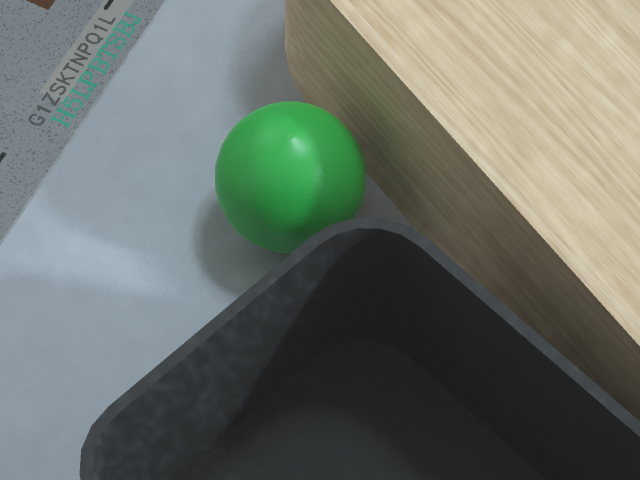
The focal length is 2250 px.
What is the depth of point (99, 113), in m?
0.889
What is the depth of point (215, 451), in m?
0.812
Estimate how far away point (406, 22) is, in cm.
90.9
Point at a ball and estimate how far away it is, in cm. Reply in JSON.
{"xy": [288, 175], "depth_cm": 81.2}
